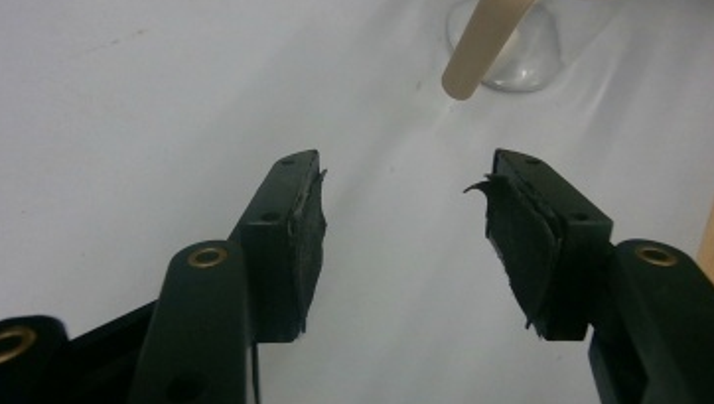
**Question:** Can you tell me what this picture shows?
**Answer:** A robot gripper's two open jaws are seen over a pale surface, with a rod-like object and a clear, rounded object near the top.

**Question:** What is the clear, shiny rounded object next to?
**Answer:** A tan rod-like object

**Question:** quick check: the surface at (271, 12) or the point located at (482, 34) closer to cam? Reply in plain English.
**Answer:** The point located at (482, 34), by the look of it.

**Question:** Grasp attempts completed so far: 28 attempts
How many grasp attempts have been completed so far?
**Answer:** 28 grasp attempts have been completed so far.

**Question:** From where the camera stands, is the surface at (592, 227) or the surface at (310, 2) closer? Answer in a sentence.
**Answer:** The closer one is the surface at (592, 227).

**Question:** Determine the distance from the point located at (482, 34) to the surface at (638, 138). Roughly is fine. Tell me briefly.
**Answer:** 14 centimetres

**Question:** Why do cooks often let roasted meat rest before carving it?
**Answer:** Resting helps the meat hold on to more of its juices when it is cut.

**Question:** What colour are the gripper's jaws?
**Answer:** Black

